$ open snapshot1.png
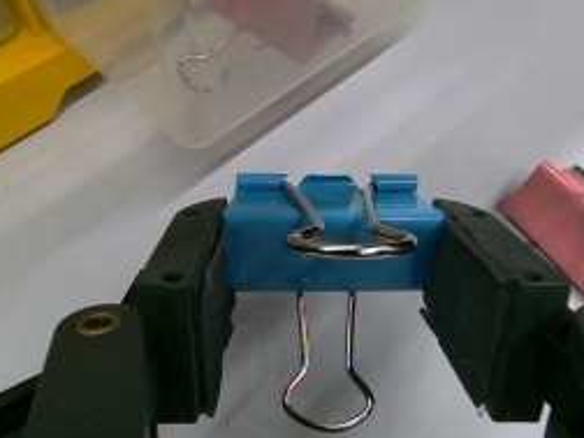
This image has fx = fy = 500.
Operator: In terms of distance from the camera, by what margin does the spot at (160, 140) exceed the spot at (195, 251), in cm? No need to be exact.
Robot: around 9 cm
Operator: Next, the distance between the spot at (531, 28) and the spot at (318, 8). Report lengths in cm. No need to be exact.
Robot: around 12 cm
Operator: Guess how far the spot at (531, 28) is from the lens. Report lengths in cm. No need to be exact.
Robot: around 22 cm
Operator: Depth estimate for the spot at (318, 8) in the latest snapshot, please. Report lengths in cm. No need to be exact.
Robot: around 15 cm
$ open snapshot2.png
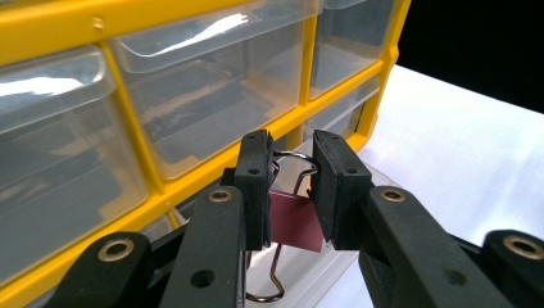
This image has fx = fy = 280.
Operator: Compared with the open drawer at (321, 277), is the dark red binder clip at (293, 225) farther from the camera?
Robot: nope
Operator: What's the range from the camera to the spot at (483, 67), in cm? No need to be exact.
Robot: around 78 cm
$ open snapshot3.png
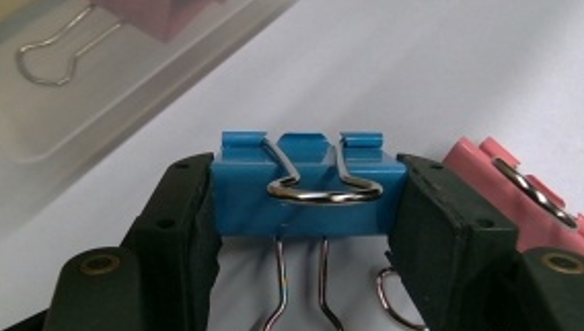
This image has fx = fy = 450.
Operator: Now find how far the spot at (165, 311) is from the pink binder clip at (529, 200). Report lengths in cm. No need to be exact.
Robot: around 8 cm
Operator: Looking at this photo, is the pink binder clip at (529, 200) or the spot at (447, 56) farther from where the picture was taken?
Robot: the spot at (447, 56)
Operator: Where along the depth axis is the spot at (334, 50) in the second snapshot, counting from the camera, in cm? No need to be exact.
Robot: around 21 cm
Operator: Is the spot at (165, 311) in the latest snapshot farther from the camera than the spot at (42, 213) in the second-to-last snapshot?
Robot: nope
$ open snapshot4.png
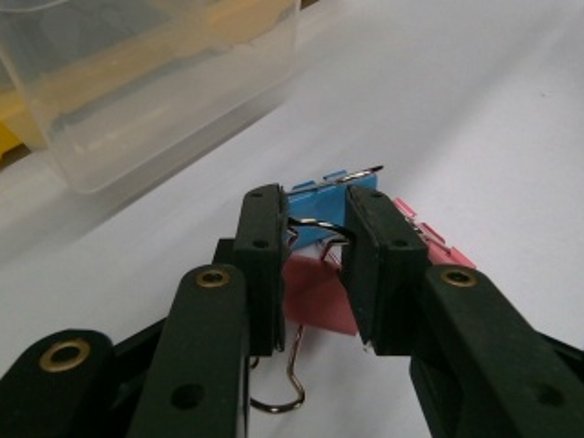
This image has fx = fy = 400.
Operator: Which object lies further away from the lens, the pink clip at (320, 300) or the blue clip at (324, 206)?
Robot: the blue clip
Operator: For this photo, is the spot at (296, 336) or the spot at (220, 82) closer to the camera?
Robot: the spot at (296, 336)
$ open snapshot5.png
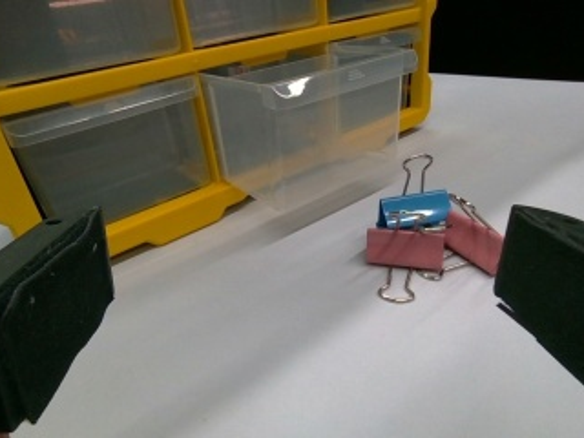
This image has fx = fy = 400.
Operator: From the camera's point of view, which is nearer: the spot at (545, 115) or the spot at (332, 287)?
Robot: the spot at (332, 287)
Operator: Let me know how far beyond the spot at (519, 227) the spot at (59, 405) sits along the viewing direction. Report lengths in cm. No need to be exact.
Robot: around 9 cm
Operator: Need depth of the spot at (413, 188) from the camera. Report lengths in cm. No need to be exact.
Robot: around 32 cm
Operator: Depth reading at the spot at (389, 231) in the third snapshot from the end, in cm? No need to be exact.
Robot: around 10 cm
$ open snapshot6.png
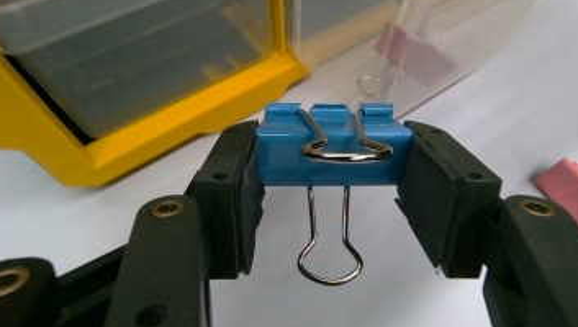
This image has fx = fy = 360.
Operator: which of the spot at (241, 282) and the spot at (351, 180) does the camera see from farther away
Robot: the spot at (241, 282)
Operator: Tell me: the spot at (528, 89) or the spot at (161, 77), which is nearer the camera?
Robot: the spot at (161, 77)
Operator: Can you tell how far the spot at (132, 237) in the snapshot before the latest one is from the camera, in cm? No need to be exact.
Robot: around 26 cm
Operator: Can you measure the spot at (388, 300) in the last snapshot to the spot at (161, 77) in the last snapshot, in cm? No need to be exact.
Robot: around 15 cm
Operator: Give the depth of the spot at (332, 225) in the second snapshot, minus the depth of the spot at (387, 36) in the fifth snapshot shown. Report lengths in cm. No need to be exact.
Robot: -28 cm
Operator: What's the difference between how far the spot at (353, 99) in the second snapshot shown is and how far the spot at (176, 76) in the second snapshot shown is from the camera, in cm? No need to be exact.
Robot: around 14 cm
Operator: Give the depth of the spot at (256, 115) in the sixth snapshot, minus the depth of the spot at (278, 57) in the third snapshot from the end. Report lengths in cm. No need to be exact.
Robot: 5 cm
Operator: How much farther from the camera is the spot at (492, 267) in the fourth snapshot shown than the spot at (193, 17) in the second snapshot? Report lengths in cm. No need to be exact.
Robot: 5 cm
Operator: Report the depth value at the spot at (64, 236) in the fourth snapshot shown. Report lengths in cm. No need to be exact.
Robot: around 15 cm
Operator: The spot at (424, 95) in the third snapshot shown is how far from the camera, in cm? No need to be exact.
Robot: around 15 cm
